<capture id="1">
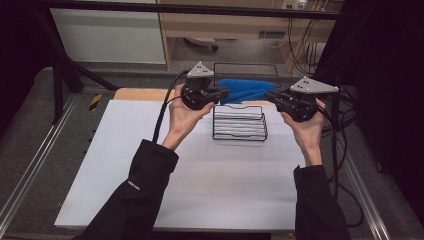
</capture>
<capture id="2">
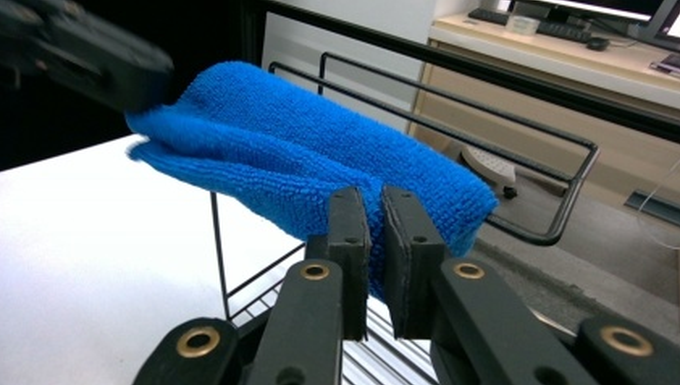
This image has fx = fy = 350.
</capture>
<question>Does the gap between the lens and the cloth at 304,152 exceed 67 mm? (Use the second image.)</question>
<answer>Yes.</answer>
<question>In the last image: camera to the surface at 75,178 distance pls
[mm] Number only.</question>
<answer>518</answer>
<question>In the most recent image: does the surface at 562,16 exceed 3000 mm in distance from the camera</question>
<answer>No.</answer>
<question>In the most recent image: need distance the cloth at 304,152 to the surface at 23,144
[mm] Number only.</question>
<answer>1517</answer>
